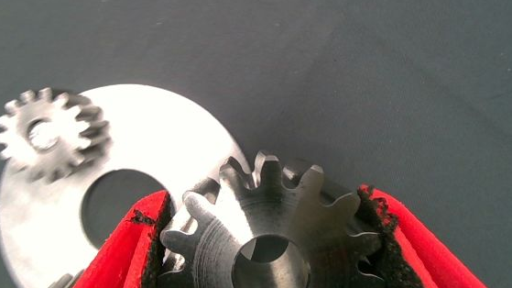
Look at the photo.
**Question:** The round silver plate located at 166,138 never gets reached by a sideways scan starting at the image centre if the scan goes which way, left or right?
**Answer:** Right

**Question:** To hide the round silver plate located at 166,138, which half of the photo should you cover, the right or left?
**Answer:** Left

